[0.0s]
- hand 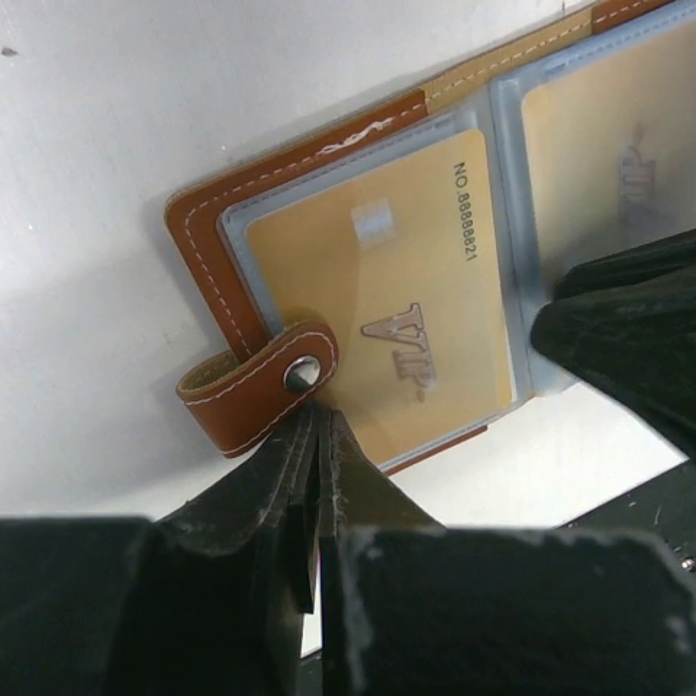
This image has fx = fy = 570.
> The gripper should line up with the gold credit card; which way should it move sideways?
Right.
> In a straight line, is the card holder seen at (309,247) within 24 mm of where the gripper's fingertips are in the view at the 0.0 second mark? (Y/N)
N.
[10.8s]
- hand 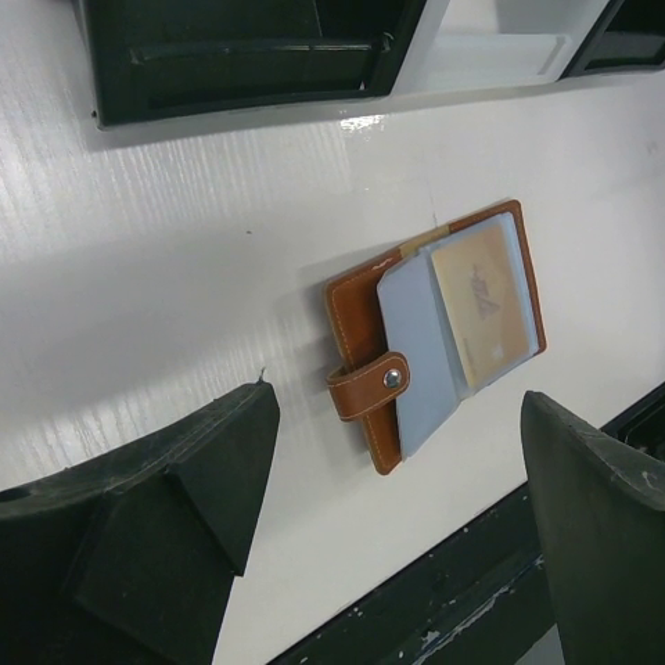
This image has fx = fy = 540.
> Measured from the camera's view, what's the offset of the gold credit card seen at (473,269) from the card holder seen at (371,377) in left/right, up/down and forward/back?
53 mm to the right, 57 mm up and 70 mm forward.
